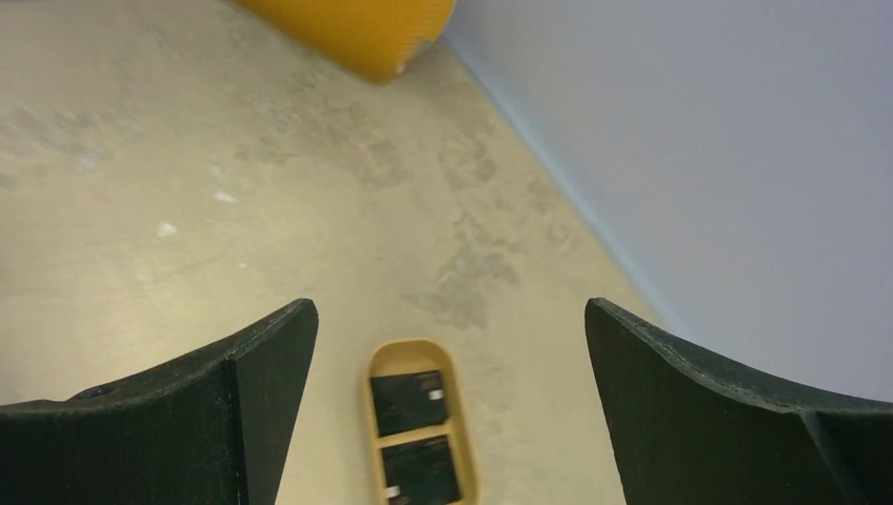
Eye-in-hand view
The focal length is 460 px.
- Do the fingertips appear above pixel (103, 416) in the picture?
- yes
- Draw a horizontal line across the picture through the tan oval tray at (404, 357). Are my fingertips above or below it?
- above
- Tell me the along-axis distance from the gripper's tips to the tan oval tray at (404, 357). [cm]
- roughly 14.9 cm
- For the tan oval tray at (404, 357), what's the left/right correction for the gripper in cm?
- 5.4 cm left
